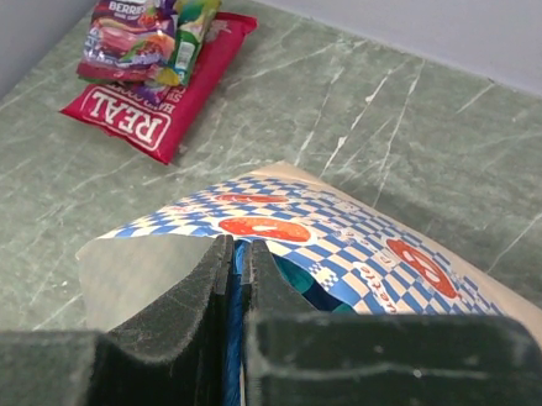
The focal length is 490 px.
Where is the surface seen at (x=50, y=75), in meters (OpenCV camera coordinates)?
(-0.346, -0.199, 0.743)

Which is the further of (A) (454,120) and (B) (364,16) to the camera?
(B) (364,16)

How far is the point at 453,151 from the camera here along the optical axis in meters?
0.575

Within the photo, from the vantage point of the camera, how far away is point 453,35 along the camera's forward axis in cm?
59.7

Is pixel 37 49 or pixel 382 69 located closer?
pixel 382 69

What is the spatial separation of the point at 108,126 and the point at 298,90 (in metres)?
0.257

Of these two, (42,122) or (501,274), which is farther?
(42,122)

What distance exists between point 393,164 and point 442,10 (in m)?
0.195

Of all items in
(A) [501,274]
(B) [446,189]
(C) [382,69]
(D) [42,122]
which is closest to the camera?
(A) [501,274]

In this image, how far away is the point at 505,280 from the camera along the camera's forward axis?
500 millimetres

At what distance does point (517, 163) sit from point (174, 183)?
40.9 centimetres

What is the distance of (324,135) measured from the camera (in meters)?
0.612

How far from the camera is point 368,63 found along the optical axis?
65.3 cm

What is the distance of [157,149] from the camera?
1.980ft

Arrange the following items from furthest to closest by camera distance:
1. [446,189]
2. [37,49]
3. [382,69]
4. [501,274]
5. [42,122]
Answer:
[37,49], [42,122], [382,69], [446,189], [501,274]

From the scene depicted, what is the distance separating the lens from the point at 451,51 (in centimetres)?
61.9

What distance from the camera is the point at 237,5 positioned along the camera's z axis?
0.747 meters

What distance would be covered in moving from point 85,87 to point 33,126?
9.5 centimetres

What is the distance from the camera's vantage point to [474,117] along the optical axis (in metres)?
0.590

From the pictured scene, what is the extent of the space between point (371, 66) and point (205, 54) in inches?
8.74

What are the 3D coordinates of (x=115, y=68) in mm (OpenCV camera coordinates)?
(-188, -163, 577)

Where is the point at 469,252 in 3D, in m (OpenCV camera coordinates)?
(0.211, 0.052, 0.519)

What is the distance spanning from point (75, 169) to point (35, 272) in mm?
146
